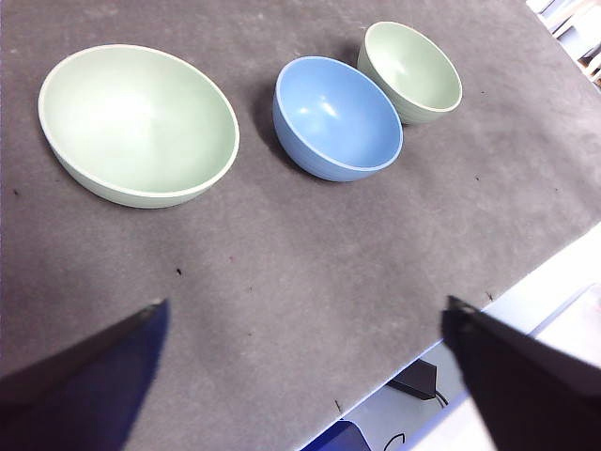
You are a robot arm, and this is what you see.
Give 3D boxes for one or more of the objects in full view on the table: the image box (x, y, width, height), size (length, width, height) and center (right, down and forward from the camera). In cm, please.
light green bowl: [39, 44, 200, 165], [13.5, 13.3, 5.7], [-12.2, -6.9, 33.9] cm

